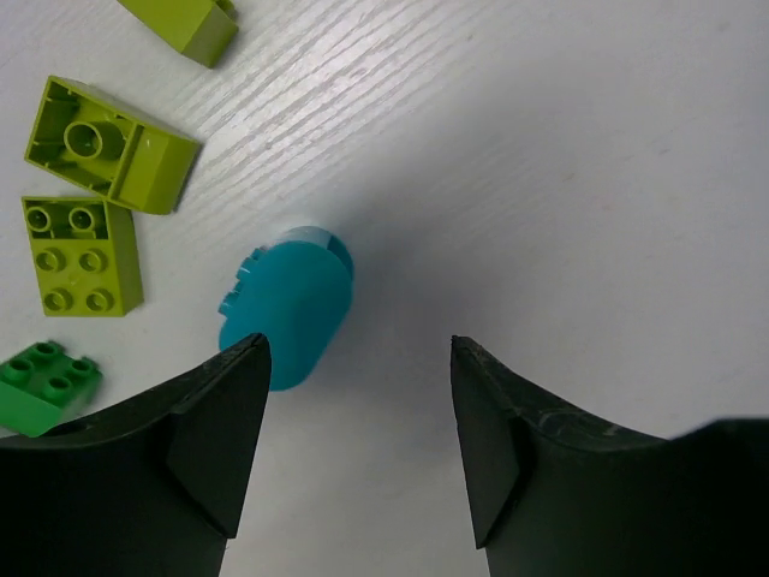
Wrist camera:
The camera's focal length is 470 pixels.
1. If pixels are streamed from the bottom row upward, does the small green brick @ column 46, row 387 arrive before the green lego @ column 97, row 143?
yes
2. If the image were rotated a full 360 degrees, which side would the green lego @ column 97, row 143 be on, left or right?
left
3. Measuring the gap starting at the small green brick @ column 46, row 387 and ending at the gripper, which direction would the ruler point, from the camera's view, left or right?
right
